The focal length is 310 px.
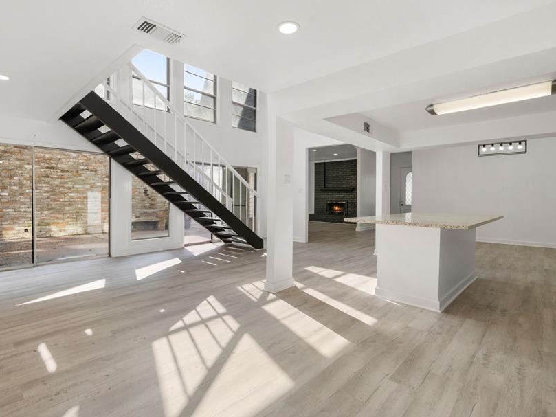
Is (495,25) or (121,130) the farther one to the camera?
(121,130)

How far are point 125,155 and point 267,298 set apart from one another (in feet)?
11.8

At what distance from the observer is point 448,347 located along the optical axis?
2540 mm

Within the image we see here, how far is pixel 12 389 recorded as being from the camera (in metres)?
1.87

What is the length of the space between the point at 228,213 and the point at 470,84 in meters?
3.95

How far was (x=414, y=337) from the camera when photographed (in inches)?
106

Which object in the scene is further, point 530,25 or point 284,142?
point 284,142

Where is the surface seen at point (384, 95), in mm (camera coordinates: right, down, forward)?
(1013, -1083, 3024)

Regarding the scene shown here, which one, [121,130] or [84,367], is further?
[121,130]

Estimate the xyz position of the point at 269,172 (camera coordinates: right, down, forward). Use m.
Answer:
(-0.11, -0.45, 3.92)

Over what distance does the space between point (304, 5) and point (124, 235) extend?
206 inches

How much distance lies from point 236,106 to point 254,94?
69cm

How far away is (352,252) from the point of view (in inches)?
261

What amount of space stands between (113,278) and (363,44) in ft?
13.7

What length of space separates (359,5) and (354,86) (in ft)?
3.29

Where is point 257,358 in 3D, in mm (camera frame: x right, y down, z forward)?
(-155, 1087, 2294)

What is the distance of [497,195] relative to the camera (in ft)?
25.4

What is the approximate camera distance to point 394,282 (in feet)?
12.0

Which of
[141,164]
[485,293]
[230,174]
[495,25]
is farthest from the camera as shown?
[230,174]

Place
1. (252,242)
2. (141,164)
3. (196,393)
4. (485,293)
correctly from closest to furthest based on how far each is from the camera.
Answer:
(196,393), (485,293), (141,164), (252,242)

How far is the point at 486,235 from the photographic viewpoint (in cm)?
793

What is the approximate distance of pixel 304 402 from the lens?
183 cm

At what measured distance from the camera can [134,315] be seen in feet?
9.91
